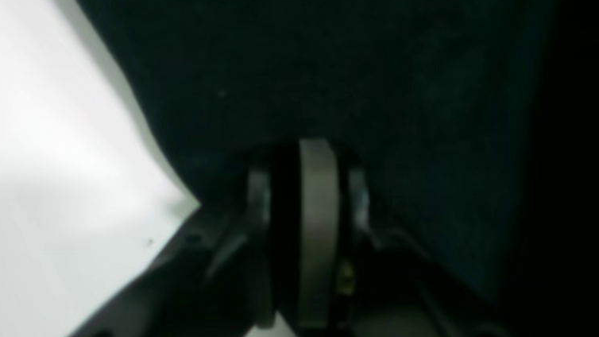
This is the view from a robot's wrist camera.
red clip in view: N
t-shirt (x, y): (380, 25)
